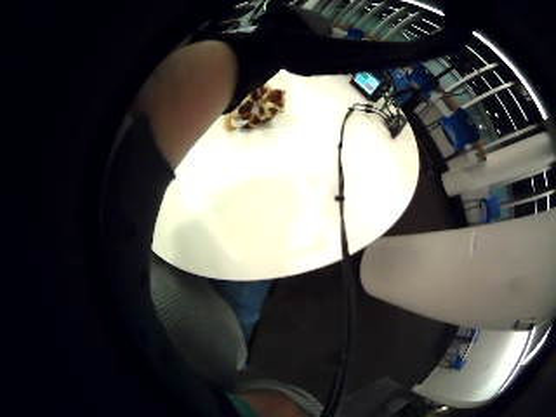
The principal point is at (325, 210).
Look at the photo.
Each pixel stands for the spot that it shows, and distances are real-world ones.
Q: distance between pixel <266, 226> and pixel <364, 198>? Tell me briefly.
Estimated: 17.0 cm.

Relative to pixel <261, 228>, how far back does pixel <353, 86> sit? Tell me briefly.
by 21.2 cm

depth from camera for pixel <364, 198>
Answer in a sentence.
It's about 25.2 cm away.

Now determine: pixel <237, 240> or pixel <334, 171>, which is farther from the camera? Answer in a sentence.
Pixel <334, 171> is farther.

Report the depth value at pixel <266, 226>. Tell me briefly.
Depth: 17.8 cm.

